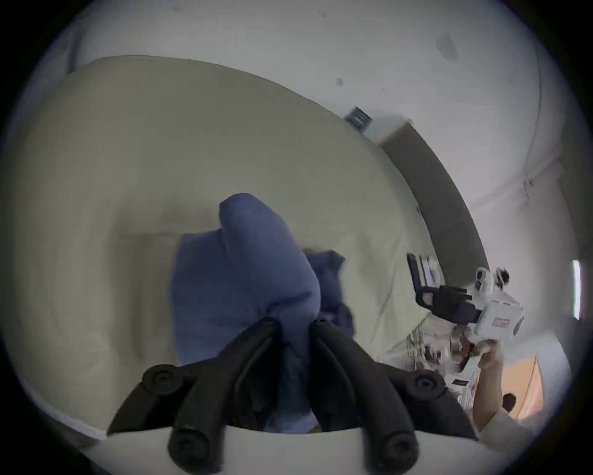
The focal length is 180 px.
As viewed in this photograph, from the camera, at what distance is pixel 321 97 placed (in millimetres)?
817

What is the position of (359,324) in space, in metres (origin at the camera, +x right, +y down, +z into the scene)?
(0.125, 0.171, 0.307)

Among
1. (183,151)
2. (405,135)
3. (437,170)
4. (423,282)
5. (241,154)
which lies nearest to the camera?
(183,151)

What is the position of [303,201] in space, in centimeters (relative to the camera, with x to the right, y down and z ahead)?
(1.2, -7.4, 34.6)

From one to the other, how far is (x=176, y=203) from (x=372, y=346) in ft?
1.44

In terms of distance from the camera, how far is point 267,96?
492 mm

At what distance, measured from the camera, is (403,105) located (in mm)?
875

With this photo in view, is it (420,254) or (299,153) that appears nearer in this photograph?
(299,153)

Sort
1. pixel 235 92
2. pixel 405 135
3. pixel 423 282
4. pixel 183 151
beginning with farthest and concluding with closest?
pixel 405 135 > pixel 423 282 > pixel 235 92 > pixel 183 151

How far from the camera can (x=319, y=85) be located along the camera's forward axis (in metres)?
0.74

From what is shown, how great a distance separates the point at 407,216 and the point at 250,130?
2.338 feet

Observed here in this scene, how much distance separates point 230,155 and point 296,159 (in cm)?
16.7

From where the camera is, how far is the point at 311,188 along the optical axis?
0.38 meters

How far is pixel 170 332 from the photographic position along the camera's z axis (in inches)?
5.59

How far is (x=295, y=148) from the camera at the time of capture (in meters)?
0.41

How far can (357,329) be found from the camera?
0.30m

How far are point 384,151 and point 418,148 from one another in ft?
0.81

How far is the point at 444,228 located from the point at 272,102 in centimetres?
100.6

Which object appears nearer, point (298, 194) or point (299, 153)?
point (298, 194)

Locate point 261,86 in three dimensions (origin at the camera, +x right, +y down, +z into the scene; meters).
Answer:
(-0.144, -0.620, 0.528)

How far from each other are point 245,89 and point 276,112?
0.532 feet

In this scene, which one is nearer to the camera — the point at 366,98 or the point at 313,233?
the point at 313,233

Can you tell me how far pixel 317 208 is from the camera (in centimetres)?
36.3
